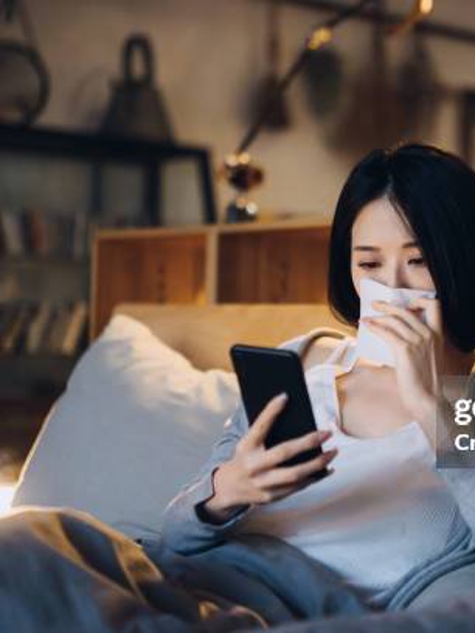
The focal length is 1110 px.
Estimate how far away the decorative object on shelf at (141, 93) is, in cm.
394.7
